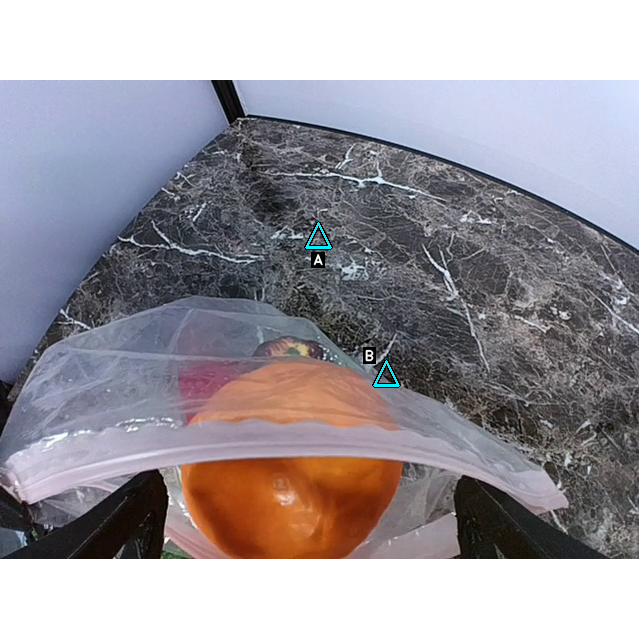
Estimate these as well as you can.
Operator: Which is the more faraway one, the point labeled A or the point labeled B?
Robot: The point labeled A
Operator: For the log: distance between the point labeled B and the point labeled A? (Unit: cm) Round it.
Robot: 20 cm
